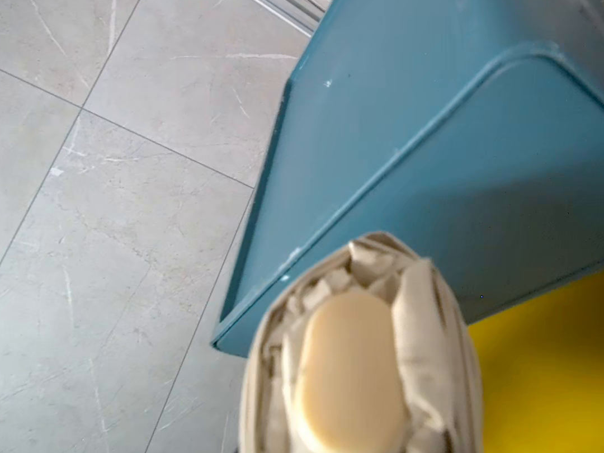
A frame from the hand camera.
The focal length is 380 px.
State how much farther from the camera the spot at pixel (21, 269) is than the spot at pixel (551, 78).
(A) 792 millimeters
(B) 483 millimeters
(B)
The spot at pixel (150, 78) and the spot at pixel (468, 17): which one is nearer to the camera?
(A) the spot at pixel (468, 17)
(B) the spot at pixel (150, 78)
(A)
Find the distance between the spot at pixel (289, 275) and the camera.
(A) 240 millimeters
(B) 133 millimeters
(B)
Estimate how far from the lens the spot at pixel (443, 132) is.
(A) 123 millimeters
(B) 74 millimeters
(B)
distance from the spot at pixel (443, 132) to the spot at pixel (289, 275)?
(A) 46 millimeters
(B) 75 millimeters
(B)
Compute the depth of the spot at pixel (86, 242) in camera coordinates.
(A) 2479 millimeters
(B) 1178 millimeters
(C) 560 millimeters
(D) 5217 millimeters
(C)
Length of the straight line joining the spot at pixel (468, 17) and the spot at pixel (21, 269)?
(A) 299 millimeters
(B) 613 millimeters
(B)
